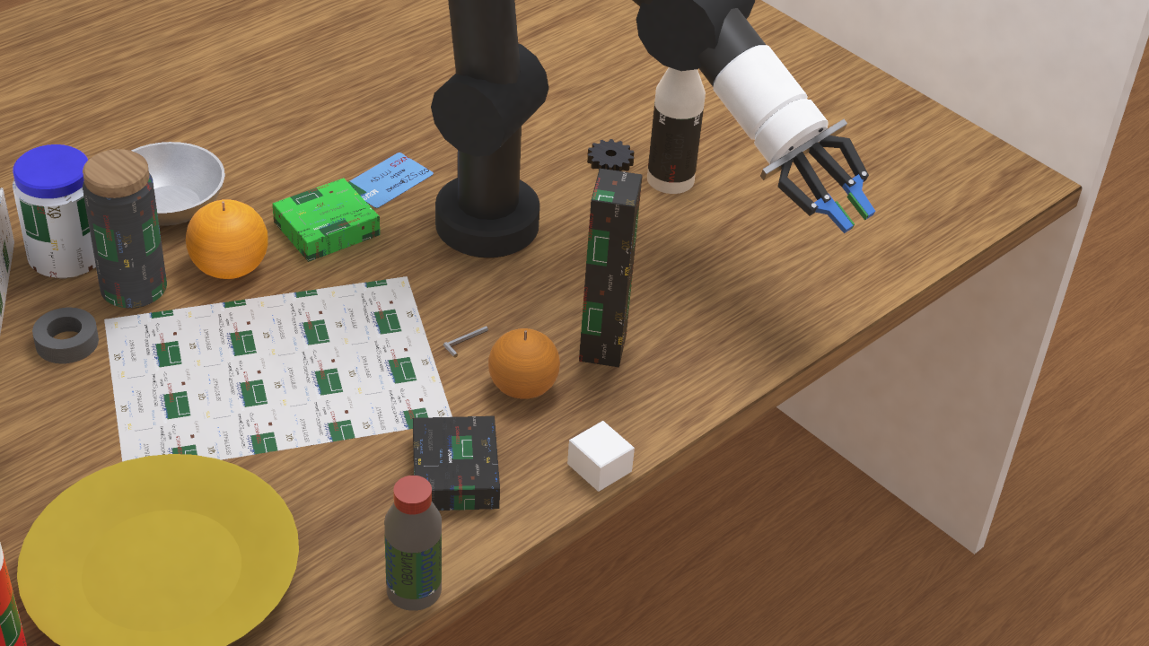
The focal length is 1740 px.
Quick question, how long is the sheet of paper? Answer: 1.0ft
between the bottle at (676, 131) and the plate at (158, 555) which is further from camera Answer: the bottle
